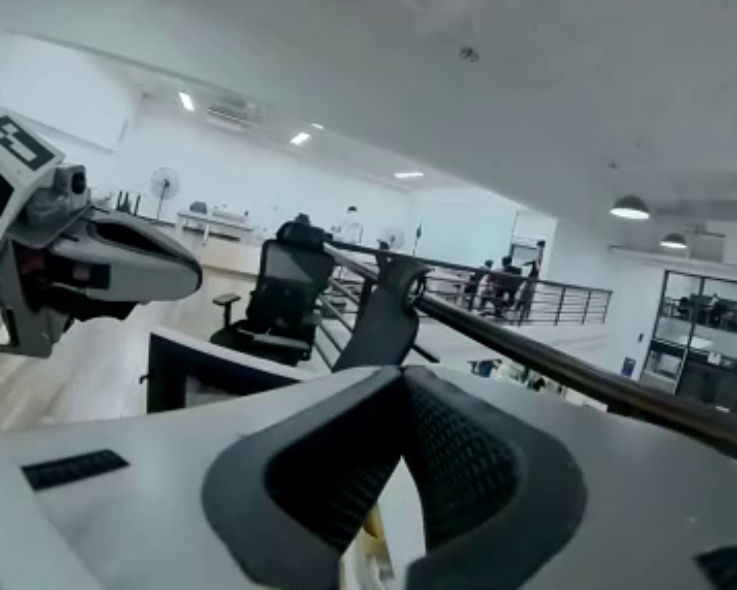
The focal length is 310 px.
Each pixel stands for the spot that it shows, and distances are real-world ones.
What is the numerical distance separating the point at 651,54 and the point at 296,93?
369.9cm

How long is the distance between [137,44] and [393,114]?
105.89 inches

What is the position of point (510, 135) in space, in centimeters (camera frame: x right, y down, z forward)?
(193.8, -211.8, 357.6)

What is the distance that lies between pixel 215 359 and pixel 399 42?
11.935ft

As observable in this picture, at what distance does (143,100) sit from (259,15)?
268.36 inches

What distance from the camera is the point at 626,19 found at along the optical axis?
151.2cm

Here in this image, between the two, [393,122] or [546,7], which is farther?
[393,122]

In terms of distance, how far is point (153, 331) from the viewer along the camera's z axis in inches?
19.07

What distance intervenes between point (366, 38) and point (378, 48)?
6.93 inches

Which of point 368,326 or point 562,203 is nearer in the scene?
point 368,326

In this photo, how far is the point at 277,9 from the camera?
221.0 centimetres

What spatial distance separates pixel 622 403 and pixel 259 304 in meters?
2.090

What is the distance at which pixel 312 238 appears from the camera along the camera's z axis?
7.140ft

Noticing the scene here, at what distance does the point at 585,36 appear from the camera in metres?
1.934

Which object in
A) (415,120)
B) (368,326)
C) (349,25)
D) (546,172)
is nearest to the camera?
(368,326)

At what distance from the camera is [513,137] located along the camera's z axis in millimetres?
3600

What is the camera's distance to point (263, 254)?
2.197 metres

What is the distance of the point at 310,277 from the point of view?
2.158m

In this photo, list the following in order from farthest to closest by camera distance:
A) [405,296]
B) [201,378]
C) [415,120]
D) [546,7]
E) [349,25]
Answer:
[415,120], [349,25], [546,7], [405,296], [201,378]

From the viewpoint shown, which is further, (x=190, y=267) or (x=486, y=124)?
(x=486, y=124)

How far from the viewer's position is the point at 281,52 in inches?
94.52

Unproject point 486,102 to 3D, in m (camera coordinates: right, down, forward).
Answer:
(1.473, -2.387, 3.237)

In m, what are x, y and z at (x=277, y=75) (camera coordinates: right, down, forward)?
(-0.934, -2.040, 2.473)
